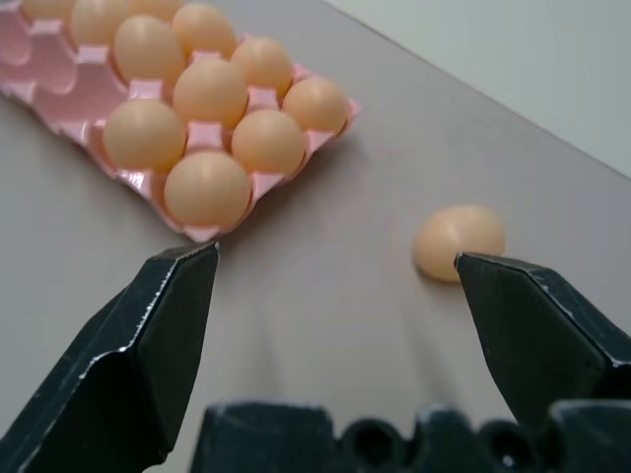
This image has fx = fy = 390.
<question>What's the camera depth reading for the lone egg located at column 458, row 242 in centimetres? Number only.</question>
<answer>19.0</answer>
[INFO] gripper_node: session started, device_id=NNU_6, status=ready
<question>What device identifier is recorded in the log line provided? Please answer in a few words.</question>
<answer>NNU_6</answer>
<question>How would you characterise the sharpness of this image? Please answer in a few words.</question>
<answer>Somewhat soft and slightly blurred.</answer>
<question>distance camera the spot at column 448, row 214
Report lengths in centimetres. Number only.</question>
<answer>20.1</answer>
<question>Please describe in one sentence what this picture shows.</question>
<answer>A dark two-fingered gripper is positioned above a surface on which a pink carton holds several light brown eggs, while a single egg rests apart from it.</answer>
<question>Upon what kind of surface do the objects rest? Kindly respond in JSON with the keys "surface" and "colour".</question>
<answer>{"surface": "flat, plain surface", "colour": "grey"}</answer>
